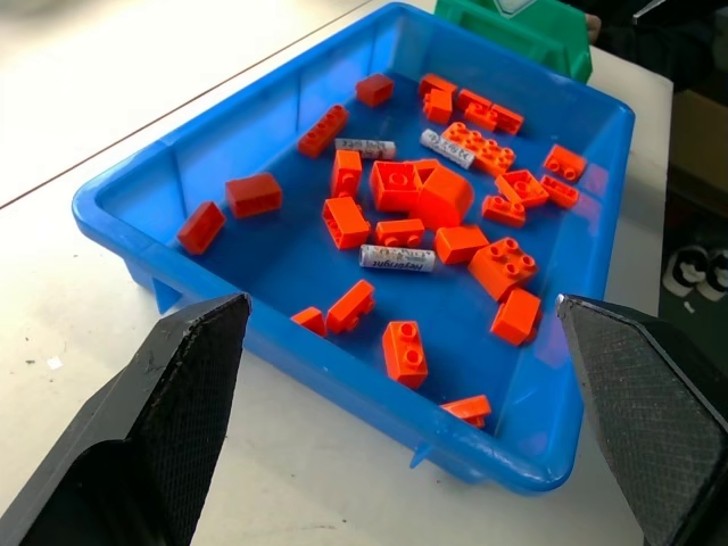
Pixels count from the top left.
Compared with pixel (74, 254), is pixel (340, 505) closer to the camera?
yes
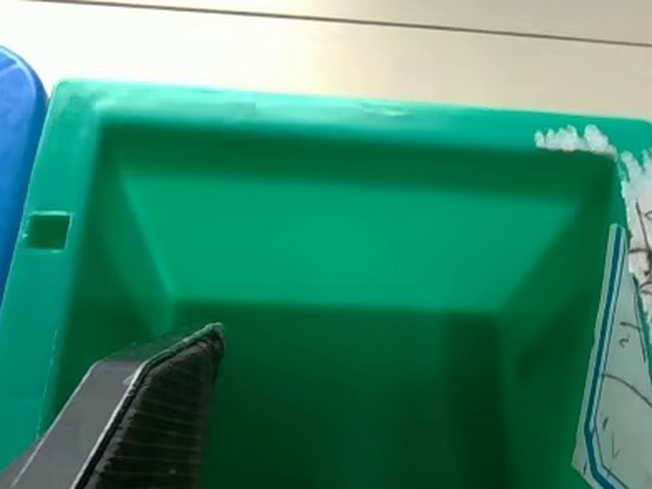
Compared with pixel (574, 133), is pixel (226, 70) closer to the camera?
no
